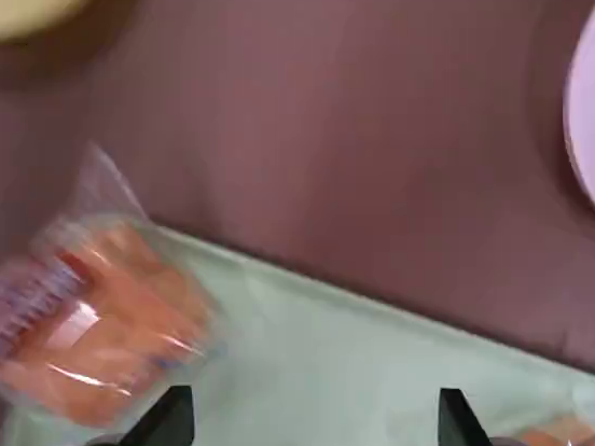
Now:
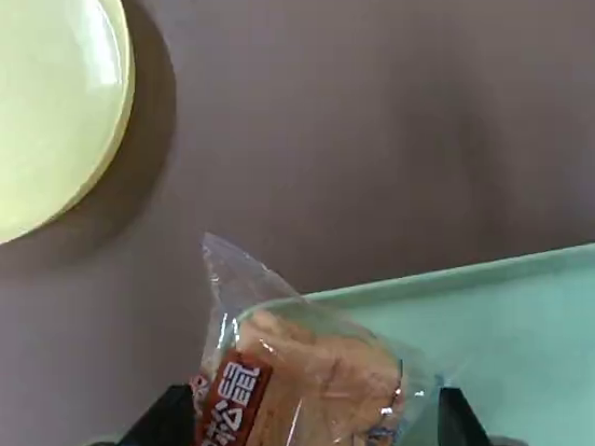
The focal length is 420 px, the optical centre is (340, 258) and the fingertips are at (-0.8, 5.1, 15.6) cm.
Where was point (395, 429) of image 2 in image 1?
[171, 367]
